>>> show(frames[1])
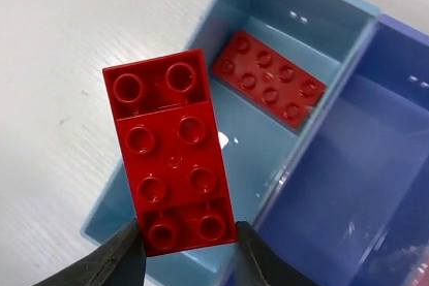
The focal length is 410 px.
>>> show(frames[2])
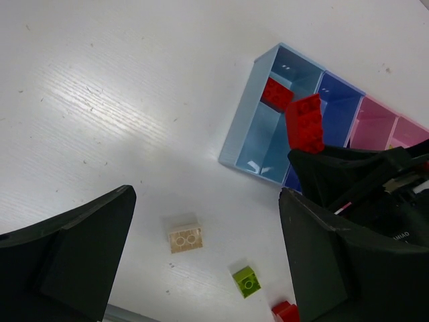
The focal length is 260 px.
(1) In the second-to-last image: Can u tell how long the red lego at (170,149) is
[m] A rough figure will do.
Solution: About 0.06 metres.
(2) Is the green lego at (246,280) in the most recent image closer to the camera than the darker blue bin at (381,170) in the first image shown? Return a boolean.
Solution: False
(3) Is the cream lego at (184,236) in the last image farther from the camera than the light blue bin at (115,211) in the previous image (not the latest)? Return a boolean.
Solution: True
